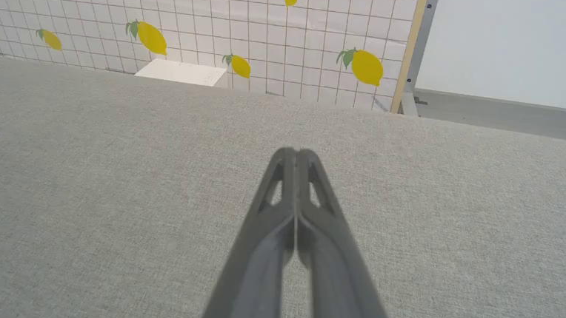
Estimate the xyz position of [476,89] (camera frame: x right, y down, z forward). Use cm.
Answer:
(54.0, -19.5, 100.6)

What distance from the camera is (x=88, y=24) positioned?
3.072 feet

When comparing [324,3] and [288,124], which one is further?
[324,3]

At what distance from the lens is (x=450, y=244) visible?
0.269m

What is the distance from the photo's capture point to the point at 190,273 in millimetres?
239

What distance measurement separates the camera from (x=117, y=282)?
0.758ft

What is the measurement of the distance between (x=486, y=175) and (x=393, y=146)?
3.39 inches

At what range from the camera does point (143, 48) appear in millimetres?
945

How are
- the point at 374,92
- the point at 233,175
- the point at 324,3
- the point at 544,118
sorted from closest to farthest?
the point at 233,175, the point at 324,3, the point at 374,92, the point at 544,118

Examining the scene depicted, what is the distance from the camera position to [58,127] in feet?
1.166

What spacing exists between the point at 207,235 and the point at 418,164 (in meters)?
0.199

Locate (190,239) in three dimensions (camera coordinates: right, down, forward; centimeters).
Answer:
(-6.4, 5.5, 25.8)

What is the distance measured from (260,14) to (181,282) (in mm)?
715

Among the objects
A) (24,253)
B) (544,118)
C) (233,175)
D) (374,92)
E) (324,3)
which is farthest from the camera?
(544,118)

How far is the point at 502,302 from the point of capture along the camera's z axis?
0.777 feet

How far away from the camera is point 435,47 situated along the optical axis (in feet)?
3.145

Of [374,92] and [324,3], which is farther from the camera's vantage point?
[374,92]

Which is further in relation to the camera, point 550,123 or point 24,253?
point 550,123

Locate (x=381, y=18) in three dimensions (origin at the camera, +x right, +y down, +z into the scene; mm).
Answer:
(212, -303, 765)

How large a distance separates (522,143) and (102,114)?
1.460 ft

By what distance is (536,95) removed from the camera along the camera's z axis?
0.979 m

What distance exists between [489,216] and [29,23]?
119.4cm

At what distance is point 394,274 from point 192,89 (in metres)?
0.302
